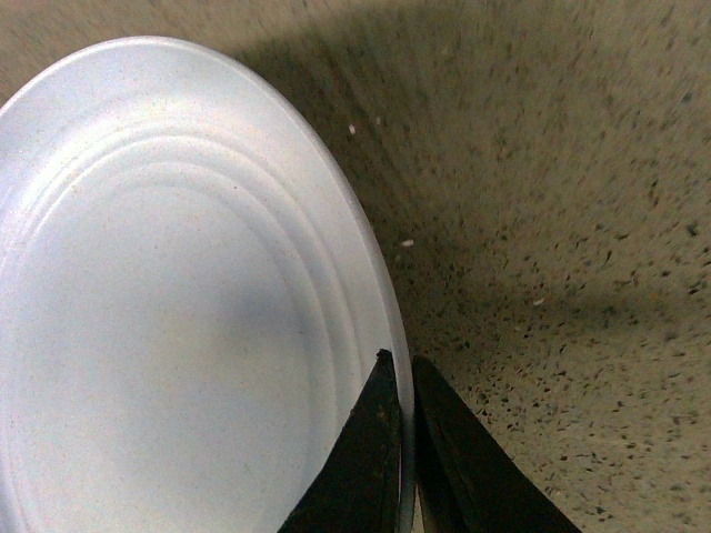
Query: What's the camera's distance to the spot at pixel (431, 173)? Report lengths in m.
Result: Somewhere near 0.159 m.
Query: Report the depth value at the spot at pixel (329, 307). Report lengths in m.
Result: Maybe 0.122 m.
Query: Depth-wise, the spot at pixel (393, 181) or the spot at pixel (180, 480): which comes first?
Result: The spot at pixel (180, 480) is closer to the camera.
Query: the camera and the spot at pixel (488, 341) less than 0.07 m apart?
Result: no
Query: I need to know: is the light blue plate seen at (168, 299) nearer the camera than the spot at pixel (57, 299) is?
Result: yes
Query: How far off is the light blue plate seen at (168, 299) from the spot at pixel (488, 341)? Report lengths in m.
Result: About 0.108 m apart.
